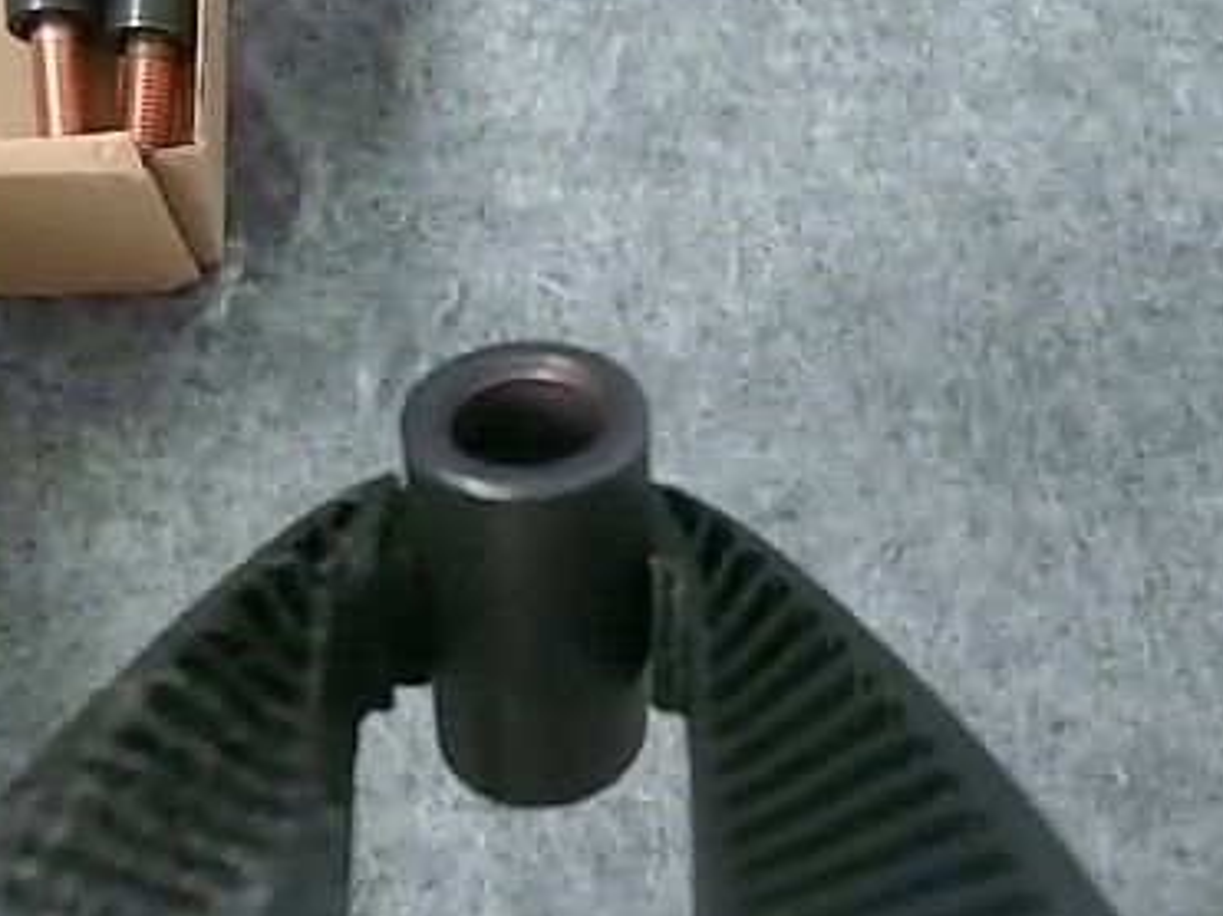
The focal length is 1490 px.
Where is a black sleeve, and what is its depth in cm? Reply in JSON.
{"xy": [535, 667], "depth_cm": 12.3}
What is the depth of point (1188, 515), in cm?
29.3
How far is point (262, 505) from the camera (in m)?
0.279
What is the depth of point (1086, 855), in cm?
27.7
